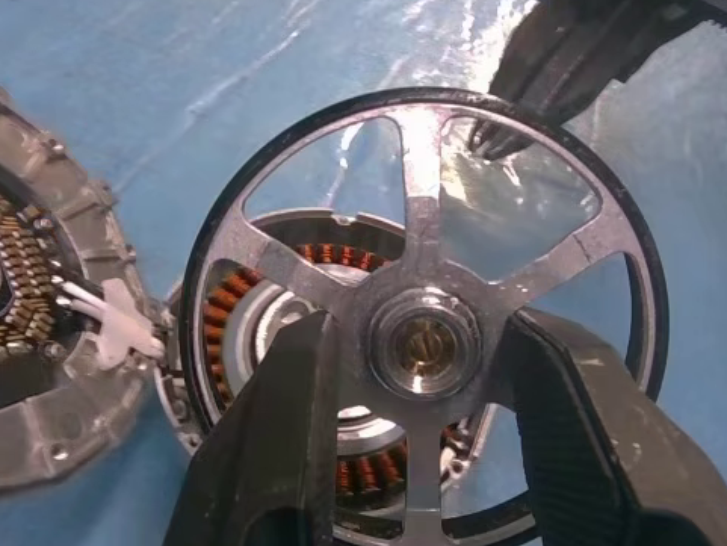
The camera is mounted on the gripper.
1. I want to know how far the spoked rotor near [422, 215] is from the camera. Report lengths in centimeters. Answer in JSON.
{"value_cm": 9.5}
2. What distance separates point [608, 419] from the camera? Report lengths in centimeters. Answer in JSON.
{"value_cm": 6.6}
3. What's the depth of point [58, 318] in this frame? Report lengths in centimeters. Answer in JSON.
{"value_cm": 13.0}
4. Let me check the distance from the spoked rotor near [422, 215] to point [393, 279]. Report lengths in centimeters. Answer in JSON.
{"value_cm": 1.1}
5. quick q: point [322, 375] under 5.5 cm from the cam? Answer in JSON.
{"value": false}
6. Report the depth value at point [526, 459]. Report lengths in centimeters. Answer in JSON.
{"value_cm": 8.4}
